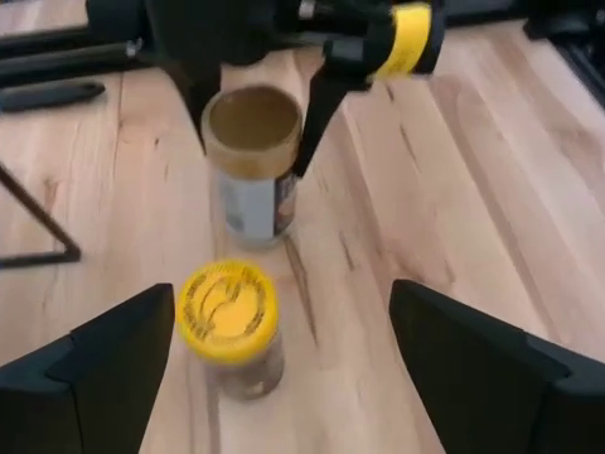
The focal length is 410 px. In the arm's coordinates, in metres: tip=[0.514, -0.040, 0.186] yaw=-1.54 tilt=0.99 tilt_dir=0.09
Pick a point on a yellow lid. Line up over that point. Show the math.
Yellow lid: at (227, 310)
Spot straight below the gripper: (292, 434)
Error right in the image ≈ -0.026 m
Error up in the image ≈ 0.031 m
Image right, in the arm's axes = (cos(yaw), sin(yaw)) = (cos(-1.54), sin(-1.54)) = (0.031, -1.000)
Image up, in the arm's axes = (-sin(yaw), cos(yaw)) = (1.000, 0.031)
Move = error right × image right + error up × image up = -0.026 × (0.031, -1.000) + 0.031 × (1.000, 0.031) = (0.030, 0.027) m
Goal = tip + move = (0.514, -0.040) + (0.030, 0.027) = (0.544, -0.013) m
Distance to move = √(0.030² + 0.027²) = 0.040 m
Lined up before moving (within 0.02 m)? 0.040 ≥ 0.02, so no
